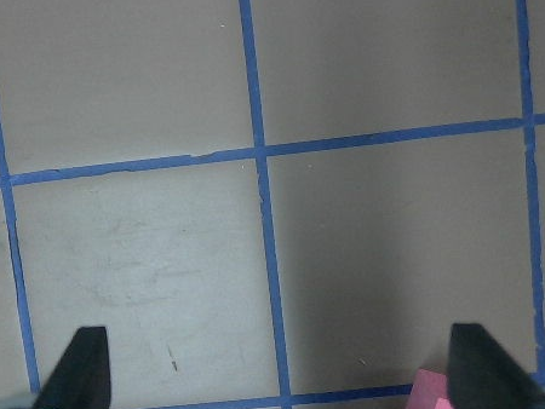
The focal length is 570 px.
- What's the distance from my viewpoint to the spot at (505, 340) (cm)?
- 53.5cm.
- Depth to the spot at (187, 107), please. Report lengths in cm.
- 50.2cm.
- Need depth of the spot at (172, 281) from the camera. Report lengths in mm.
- 520mm.
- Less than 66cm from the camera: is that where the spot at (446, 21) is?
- Yep.
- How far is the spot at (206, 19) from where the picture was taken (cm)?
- 49.4cm.
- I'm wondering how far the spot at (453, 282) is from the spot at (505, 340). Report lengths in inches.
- 2.9in.
